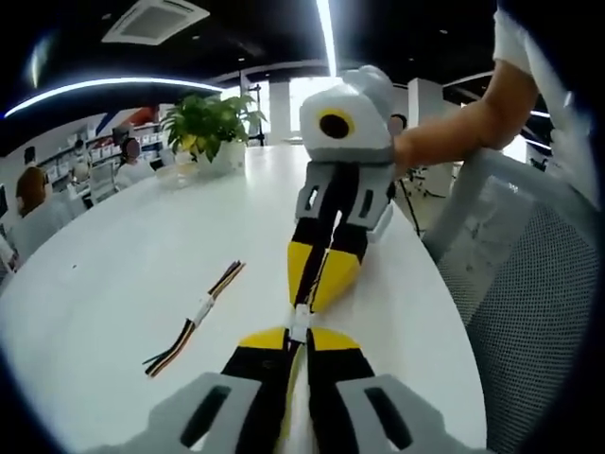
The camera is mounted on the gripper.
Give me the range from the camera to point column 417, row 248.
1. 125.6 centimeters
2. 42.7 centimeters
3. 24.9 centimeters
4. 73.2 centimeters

3.

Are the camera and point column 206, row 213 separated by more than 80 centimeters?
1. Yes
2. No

2.

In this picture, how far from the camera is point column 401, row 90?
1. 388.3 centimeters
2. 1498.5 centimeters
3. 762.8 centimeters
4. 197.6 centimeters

1.

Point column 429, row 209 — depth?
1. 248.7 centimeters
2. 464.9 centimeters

1.

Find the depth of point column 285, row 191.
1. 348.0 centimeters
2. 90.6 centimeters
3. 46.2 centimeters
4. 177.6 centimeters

3.

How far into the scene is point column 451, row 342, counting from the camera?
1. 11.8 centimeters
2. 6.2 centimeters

1.

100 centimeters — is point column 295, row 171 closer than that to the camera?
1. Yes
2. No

1.

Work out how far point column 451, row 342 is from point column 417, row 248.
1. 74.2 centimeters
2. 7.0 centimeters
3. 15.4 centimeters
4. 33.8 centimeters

3.

